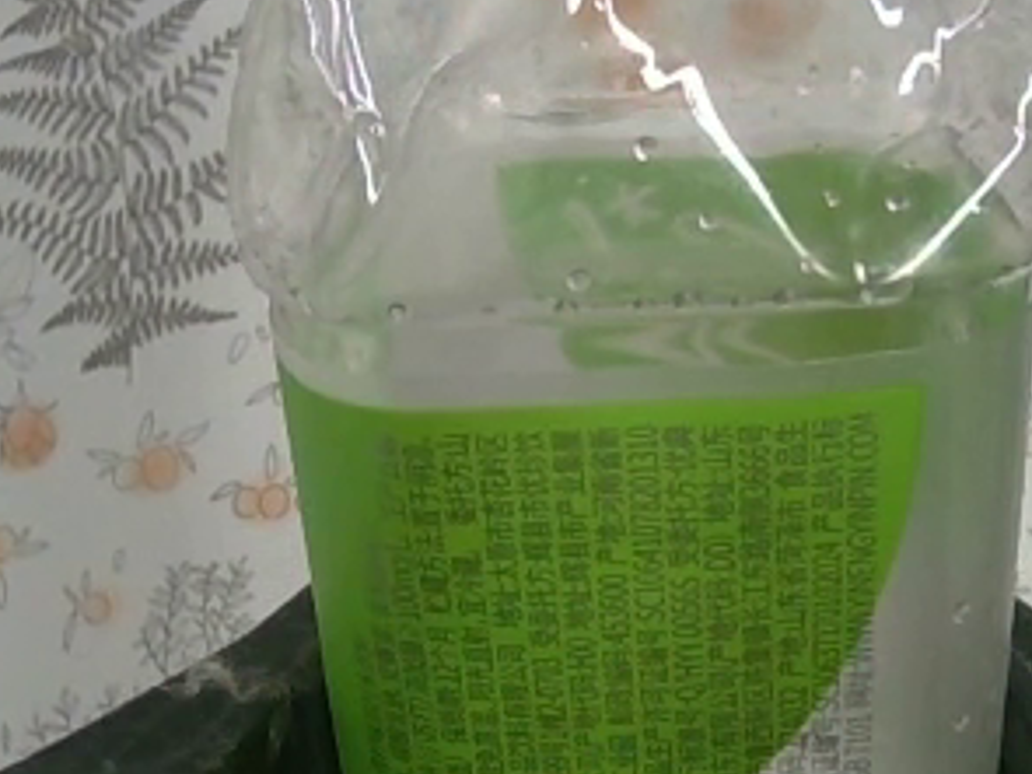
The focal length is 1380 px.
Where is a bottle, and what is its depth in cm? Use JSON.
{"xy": [655, 110], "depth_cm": 7.7}
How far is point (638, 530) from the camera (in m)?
0.081
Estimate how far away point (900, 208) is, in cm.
7.6
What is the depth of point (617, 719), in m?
0.087
